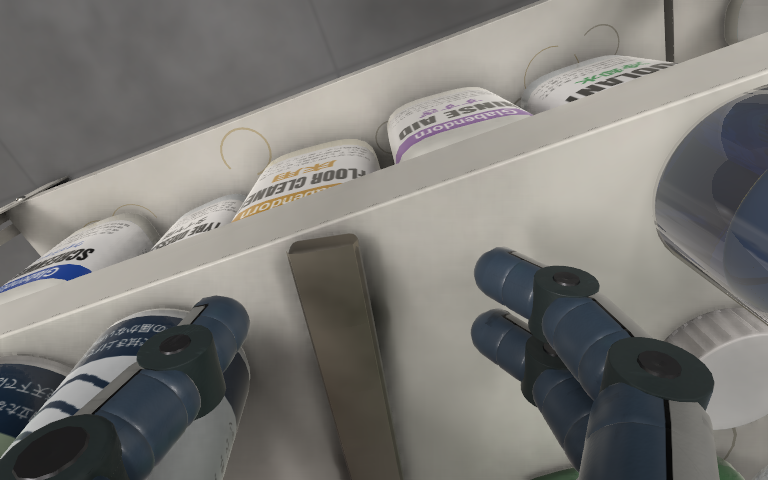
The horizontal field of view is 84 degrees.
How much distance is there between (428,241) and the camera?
0.152 m

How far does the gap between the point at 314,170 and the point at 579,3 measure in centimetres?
36.4

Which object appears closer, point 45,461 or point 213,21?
point 45,461

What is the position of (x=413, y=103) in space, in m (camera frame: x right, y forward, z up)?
(0.036, 0.519, 0.165)

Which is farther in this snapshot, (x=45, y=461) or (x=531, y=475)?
(x=531, y=475)

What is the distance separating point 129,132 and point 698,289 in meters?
0.705

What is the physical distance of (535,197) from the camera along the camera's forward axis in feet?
0.480

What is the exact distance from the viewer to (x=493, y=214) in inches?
5.85

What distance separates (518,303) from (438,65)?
1.567 ft

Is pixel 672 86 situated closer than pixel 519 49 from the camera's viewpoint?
Yes

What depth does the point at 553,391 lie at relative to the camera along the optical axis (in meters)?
0.093

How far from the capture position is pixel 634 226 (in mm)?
154

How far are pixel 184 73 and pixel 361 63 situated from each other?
24.8cm

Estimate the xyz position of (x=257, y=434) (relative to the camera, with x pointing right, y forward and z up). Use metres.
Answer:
(-0.057, 0.193, -0.088)

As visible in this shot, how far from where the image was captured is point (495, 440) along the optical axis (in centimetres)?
20.3

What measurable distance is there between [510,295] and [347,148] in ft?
1.412

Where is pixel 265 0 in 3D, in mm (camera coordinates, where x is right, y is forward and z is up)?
(-156, 565, 316)

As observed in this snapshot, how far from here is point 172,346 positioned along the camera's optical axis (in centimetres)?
9.3

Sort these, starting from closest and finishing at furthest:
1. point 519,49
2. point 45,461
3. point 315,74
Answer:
point 45,461 < point 519,49 < point 315,74

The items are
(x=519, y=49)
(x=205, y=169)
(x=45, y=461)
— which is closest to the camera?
(x=45, y=461)

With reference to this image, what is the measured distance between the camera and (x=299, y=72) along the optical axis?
1.992 ft

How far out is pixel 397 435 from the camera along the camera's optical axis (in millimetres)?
198

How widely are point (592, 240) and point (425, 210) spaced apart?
0.063m
